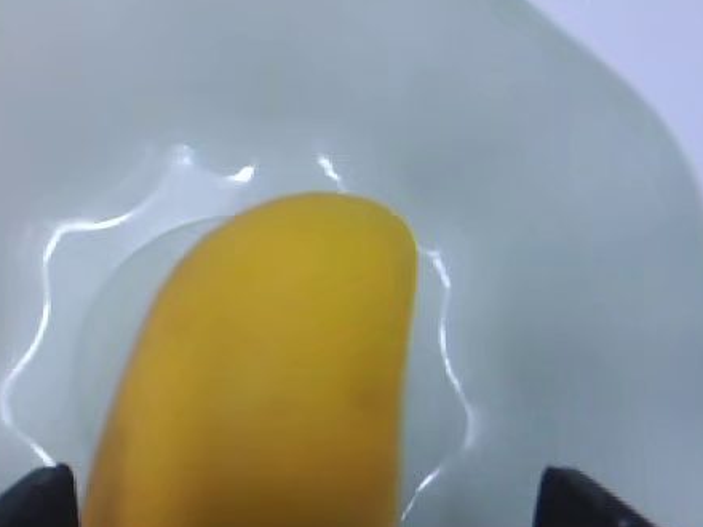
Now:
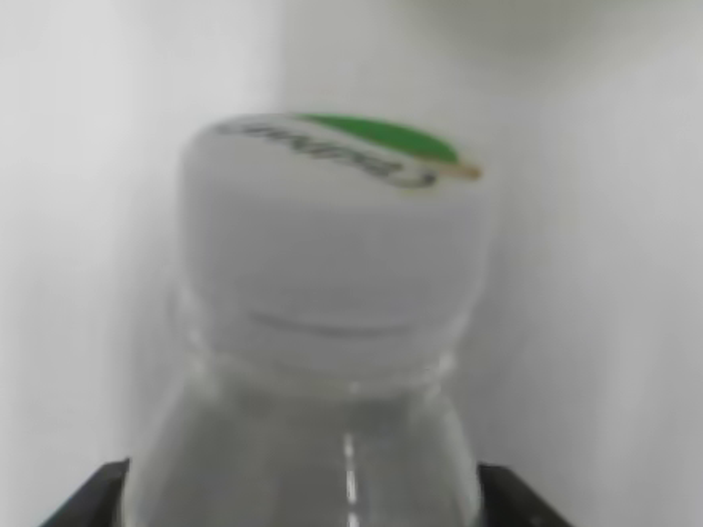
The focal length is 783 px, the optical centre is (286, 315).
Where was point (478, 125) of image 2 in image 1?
out of view
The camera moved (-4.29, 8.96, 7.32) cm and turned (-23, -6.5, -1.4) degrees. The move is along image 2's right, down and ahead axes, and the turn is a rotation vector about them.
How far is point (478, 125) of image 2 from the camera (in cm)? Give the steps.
In image 1: out of view, so can't triangulate
Estimated depth: about 14.9 cm
